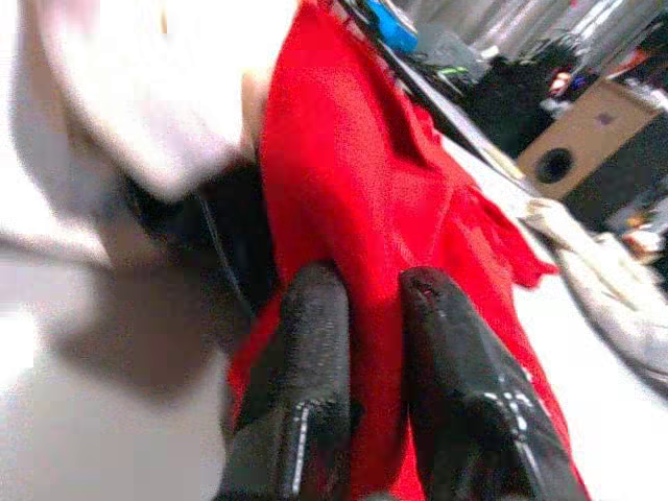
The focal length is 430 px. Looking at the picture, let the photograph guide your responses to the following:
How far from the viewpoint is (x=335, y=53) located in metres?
0.127

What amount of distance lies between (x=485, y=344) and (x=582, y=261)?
0.674 m

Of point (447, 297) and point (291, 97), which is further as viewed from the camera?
point (291, 97)

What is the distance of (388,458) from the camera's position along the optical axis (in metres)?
0.074

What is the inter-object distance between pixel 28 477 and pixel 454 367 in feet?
0.312

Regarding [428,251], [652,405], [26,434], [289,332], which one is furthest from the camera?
[652,405]

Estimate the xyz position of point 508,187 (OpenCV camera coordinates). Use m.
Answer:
(0.335, -0.130, 0.814)

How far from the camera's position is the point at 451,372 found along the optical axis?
62 millimetres

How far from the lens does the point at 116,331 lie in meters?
0.128

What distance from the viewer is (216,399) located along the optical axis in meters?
0.134

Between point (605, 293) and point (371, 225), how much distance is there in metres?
0.592

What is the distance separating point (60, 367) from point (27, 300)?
0.071 feet

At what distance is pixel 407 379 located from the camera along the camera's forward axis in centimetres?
7.4

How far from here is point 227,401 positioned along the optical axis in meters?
0.136

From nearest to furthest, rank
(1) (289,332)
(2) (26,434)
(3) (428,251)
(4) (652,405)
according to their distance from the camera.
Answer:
(1) (289,332)
(2) (26,434)
(3) (428,251)
(4) (652,405)

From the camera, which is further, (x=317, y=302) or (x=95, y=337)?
(x=95, y=337)

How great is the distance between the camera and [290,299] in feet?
0.245

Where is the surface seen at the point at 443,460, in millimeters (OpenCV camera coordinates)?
(16, 30, 62)

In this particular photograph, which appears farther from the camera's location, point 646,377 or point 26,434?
point 646,377

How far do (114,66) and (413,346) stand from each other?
0.323ft

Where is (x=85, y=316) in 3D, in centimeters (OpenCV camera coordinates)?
(-7.3, 1.8, 12.4)

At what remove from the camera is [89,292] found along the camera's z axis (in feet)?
0.424

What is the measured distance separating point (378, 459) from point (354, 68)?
0.115 metres
